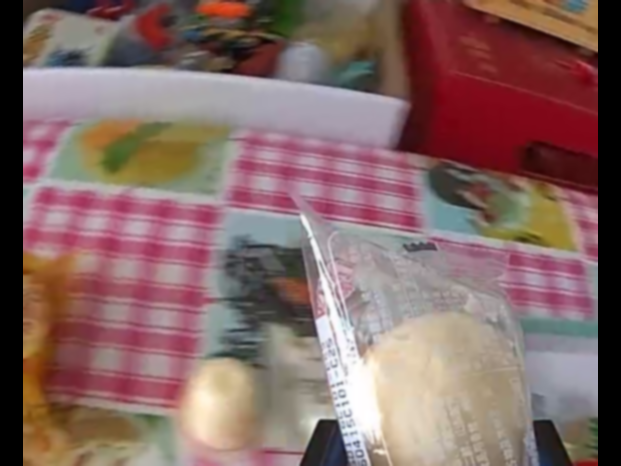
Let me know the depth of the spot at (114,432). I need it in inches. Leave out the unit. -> 8.5
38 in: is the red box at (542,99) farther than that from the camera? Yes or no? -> no
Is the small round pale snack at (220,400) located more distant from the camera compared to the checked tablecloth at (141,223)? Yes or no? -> no
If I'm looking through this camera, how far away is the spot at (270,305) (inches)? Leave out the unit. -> 10.8
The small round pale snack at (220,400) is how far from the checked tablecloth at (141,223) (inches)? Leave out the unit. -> 5.1
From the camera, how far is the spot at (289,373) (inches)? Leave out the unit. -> 9.2
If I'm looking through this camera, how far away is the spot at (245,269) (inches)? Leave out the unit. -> 11.2
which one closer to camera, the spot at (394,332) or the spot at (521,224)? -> spot at (394,332)
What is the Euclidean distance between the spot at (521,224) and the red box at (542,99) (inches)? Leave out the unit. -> 6.1
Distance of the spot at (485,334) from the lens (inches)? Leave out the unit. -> 4.3
